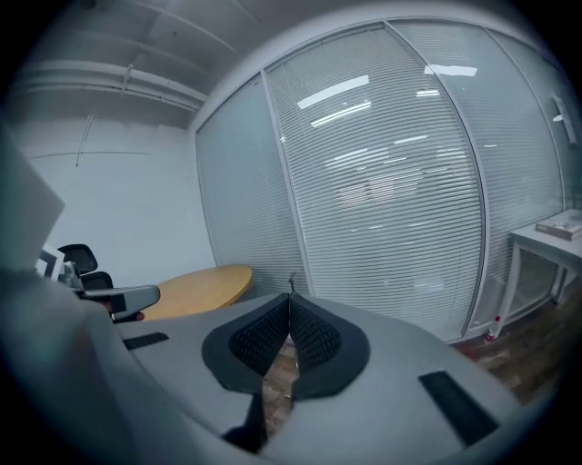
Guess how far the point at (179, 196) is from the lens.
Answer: Around 118.2 cm.
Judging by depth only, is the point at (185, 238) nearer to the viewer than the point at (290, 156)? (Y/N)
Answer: N.
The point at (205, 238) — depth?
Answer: Around 131.7 cm.
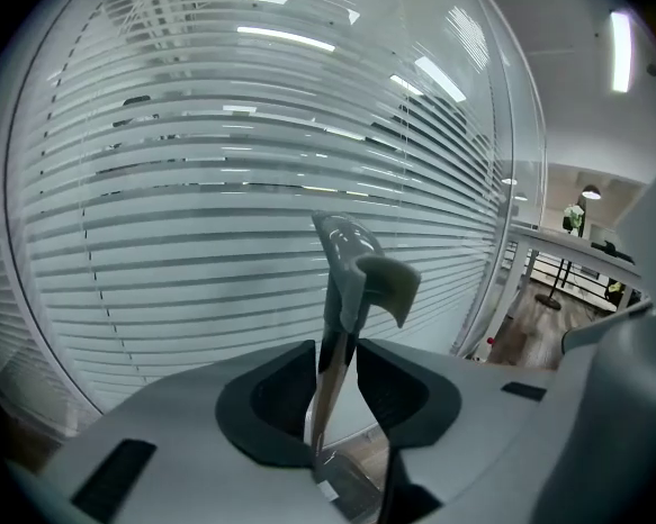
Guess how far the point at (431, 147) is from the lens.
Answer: Around 21.8 cm.
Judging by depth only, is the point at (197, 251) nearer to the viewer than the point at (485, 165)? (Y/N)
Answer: Y.
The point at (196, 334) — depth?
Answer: Around 15.5 cm.
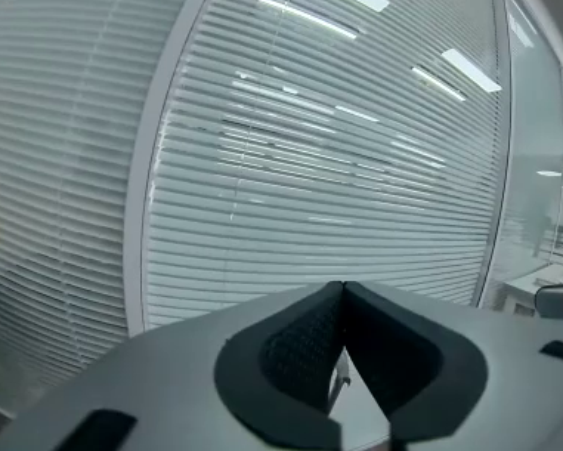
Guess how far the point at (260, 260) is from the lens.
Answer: Around 41.8 cm.
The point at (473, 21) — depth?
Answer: Around 34.8 cm.
